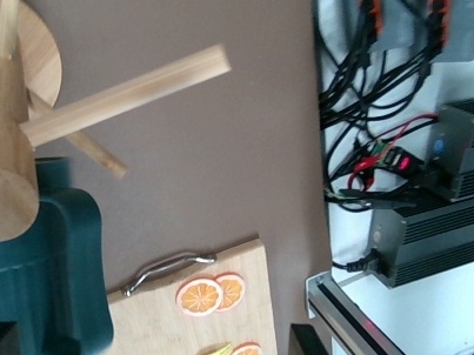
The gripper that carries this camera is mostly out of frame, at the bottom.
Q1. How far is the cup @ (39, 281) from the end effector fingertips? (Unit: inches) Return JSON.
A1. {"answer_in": 2.0}

